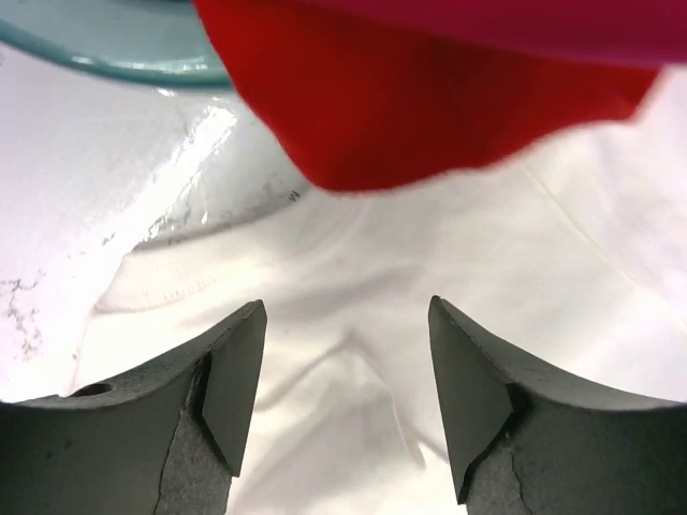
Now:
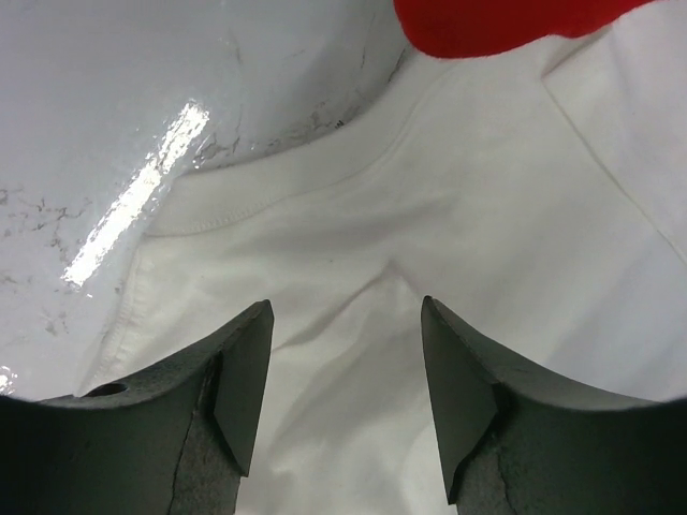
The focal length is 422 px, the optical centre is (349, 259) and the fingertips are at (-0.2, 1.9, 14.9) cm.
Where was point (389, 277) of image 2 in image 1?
[348, 347]
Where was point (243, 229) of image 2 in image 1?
[193, 302]
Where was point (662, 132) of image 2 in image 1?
[652, 196]
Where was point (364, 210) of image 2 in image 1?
[321, 280]
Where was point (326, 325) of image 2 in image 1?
[285, 392]
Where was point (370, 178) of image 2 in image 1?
[328, 247]
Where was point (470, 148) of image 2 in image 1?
[434, 215]
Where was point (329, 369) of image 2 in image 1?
[288, 436]
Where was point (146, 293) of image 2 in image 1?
[101, 361]
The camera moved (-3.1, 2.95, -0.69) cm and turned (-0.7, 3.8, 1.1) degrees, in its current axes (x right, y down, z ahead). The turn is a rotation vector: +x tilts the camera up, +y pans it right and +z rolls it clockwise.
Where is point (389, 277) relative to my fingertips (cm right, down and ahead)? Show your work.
Match in image 1: (348, 347)
Lens distortion: small
Without the rotation = (348, 347) rotated by (0.7, -3.8, -1.1) degrees = (322, 342)
Parallax in x = 322 - 389 = -67 px
Pixels from centre = 322 - 349 = -27 px
Depth = (focal length × move right - pixels from centre × move ahead) / parallax = (422 × (-3.1) - (-27) × (-0.69)) / (-67) = (-1308.2 - 18.63) / (-67) = -1326.83 / (-67) = 19.8 cm
Right of the camera = (x - centre x) × depth / focal length = (389 - 349) × 19.8 / 422 = 1.9 cm
Down from the camera = (y - centre y) × depth / focal length = (277 - 259) × 19.8 / 422 = 0.8 cm
Offset = (right, down, depth) - fingertips = (1.9, 0.8, 19.8) - (-0.2, 1.9, 14.9) = (2.1, -1.1, 4.9) cm
Between the fingers? no
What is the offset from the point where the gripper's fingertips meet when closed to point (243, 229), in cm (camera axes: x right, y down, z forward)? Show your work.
Match in image 1: (193, 302)
Lens distortion: small
Without the rotation = (193, 302) rotated by (0.7, -3.8, -1.1) degrees = (161, 301)
Parallax in x = 161 - 243 = -82 px
Pixels from centre = 161 - 349 = -188 px
Depth = (focal length × move right - pixels from centre × move ahead) / parallax = (422 × (-3.1) - (-188) × (-0.69)) / (-82) = (-1308.2 - 129.72) / (-82) = -1437.92 / (-82) = 17.5 cm
Right of the camera = (x - centre x) × depth / focal length = (243 - 349) × 17.5 / 422 = -4.4 cm
Down from the camera = (y - centre y) × depth / focal length = (229 - 259) × 17.5 / 422 = -1.2 cm
Offset = (right, down, depth) - fingertips = (-4.4, -1.2, 17.5) - (-0.2, 1.9, 14.9) = (-4.2, -3.1, 2.6) cm
Between the fingers? no
